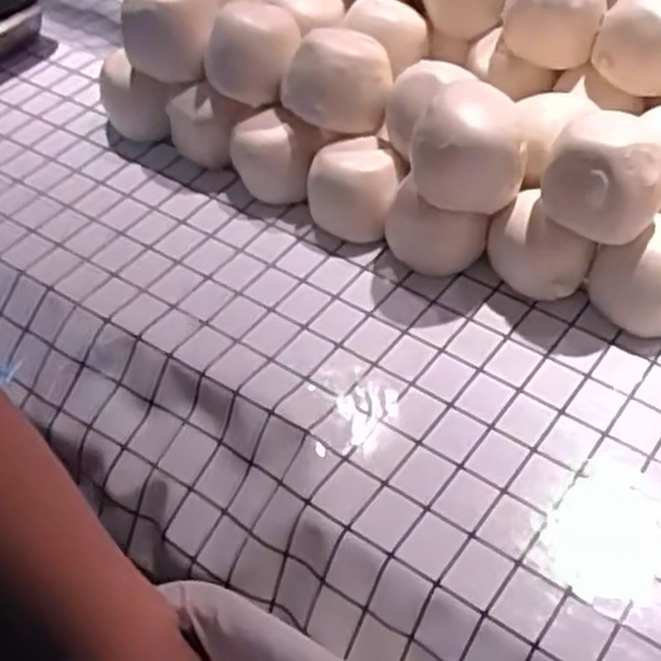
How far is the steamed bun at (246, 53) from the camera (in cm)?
77.2
